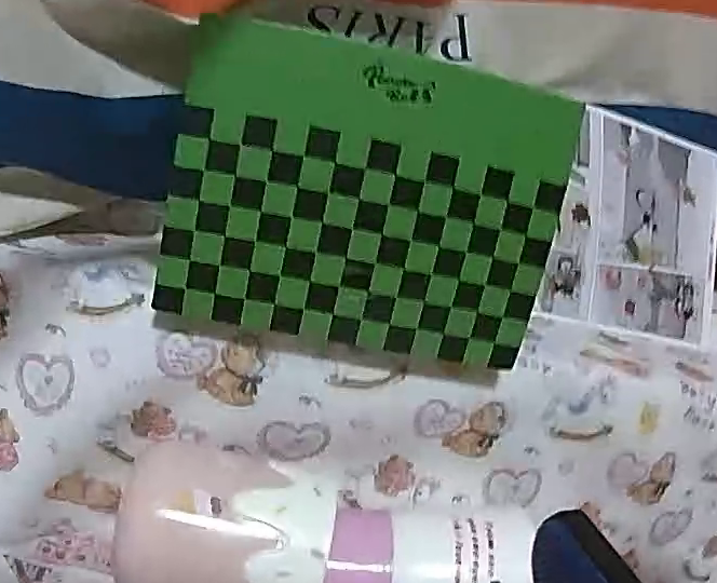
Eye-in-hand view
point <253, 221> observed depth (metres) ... 0.276
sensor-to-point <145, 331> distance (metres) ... 0.297
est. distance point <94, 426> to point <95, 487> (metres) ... 0.038
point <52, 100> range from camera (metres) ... 0.306
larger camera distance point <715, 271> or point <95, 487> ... point <715, 271>
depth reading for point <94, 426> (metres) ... 0.300
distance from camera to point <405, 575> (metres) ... 0.279
